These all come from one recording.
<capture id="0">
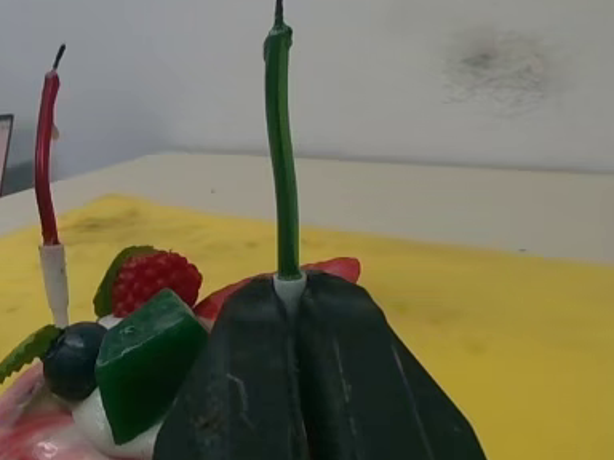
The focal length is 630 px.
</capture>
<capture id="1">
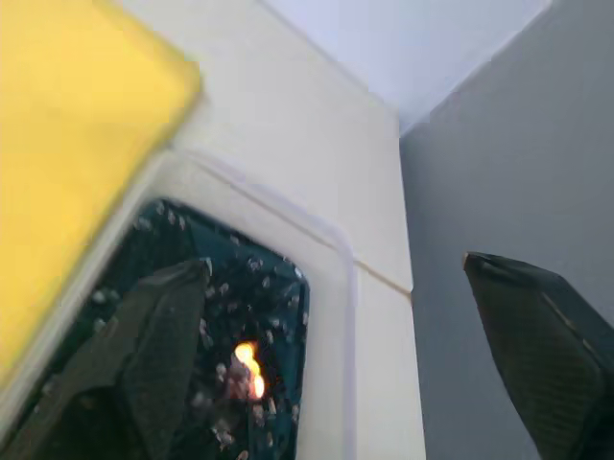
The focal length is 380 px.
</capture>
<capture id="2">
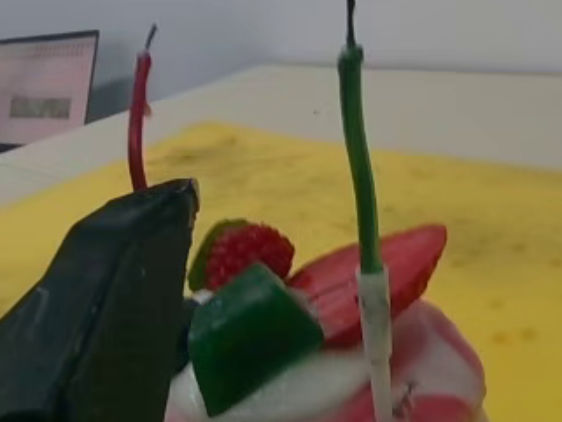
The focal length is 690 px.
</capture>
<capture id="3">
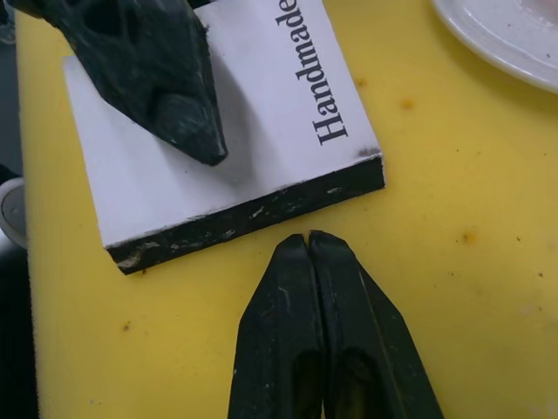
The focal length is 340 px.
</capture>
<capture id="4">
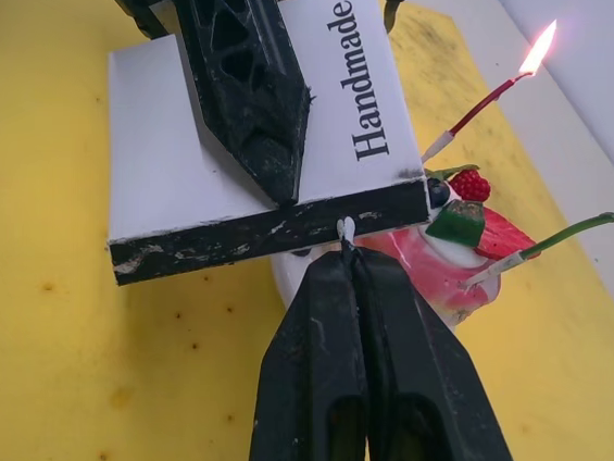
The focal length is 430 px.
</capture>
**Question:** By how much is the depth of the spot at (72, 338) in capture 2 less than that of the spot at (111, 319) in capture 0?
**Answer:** 2.3 inches

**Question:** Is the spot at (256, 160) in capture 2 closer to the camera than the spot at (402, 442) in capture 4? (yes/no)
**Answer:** no

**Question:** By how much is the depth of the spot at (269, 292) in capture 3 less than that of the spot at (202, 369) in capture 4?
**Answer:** 4.3 inches

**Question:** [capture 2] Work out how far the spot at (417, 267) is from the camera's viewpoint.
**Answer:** about 4.7 inches

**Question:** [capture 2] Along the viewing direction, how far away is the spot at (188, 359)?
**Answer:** about 4.8 inches

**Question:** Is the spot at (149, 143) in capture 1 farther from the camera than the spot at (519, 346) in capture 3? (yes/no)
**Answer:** yes

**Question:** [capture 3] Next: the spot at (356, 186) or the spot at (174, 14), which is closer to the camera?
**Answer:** the spot at (174, 14)

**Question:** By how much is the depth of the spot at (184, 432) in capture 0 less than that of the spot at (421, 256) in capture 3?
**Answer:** 1.3 inches

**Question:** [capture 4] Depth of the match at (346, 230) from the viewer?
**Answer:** about 4.1 inches

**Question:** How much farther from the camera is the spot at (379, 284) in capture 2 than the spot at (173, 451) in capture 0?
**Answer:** 1.7 inches

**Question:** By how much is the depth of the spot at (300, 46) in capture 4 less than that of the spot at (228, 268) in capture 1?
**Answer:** 4.8 inches

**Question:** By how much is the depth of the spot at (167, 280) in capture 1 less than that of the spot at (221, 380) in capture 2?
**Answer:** 1.3 inches

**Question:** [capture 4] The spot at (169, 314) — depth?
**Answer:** about 7.3 inches

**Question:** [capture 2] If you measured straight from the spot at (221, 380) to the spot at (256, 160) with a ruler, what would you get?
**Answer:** about 15.9 inches

